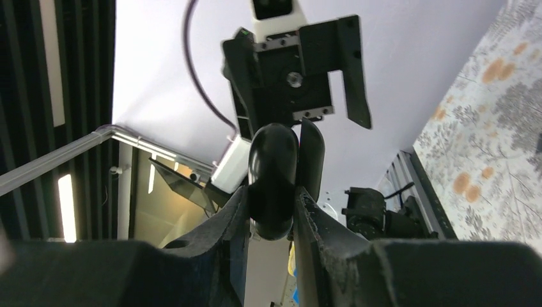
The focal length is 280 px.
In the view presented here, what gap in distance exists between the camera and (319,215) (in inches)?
3.86

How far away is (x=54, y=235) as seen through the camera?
238.6cm

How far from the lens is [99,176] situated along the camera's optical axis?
2747mm

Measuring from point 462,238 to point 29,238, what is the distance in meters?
2.867

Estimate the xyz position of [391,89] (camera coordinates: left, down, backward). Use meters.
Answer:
(-0.308, -0.176, -0.719)

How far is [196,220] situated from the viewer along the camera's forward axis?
3461 mm

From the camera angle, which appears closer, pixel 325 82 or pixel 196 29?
pixel 325 82

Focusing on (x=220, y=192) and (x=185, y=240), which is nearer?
(x=185, y=240)

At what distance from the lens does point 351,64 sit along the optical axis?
0.847ft

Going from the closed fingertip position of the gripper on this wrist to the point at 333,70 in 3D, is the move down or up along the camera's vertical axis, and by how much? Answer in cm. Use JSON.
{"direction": "up", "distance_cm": 10.9}

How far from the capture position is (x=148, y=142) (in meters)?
0.962

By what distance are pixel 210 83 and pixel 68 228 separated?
2.539 metres

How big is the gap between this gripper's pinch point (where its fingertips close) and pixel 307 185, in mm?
20

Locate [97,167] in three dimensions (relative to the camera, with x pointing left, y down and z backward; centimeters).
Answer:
(171.9, 10.3, -267.5)

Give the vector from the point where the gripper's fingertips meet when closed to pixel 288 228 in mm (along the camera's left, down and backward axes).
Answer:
(-8, 18, 9)

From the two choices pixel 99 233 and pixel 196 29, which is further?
pixel 99 233

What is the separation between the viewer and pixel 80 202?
2594 millimetres

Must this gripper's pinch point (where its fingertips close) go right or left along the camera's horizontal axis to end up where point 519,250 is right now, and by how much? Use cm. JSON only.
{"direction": "right", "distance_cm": 3.0}

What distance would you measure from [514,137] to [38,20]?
230.5cm

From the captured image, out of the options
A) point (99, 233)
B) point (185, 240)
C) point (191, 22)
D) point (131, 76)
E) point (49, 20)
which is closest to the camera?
point (185, 240)

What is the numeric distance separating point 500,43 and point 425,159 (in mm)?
259

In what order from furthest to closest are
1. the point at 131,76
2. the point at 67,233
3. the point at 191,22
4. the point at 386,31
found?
the point at 67,233 > the point at 131,76 > the point at 191,22 > the point at 386,31

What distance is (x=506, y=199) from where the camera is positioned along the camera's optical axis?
368 mm

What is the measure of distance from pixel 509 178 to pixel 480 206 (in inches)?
2.27

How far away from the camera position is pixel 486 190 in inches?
16.06

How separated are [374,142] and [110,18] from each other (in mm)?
2348

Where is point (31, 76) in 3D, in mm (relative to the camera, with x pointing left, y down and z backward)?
(1534, -508, -1733)
